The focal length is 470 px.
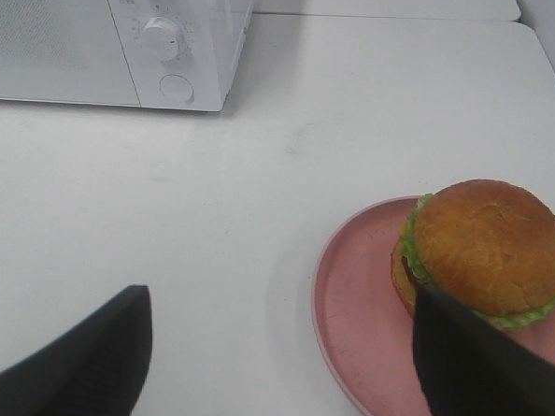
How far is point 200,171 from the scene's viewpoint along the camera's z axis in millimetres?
483

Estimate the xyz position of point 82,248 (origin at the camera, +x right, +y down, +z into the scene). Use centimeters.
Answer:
(-17.4, 3.6, 42.5)

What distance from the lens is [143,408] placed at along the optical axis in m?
0.336

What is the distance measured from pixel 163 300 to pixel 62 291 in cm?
8.7

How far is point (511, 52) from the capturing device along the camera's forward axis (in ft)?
1.992

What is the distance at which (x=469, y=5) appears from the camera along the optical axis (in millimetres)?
684

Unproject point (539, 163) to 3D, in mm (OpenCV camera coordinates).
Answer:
(269, -46, 479)

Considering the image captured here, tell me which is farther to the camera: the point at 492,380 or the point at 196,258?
the point at 196,258

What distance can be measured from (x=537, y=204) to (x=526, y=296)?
0.208ft

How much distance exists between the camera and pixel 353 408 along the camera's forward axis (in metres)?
0.330

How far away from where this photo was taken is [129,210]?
1.480 feet

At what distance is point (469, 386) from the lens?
3.64 inches

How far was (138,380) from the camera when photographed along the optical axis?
0.111 metres

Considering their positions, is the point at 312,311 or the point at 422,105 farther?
the point at 422,105

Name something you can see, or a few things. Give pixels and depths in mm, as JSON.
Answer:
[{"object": "pink plate", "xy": [349, 299], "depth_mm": 381}, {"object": "burger", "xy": [485, 243], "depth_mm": 306}]

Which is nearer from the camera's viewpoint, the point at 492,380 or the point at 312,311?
the point at 492,380

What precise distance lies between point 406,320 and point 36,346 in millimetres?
286

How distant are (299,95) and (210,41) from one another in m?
0.144
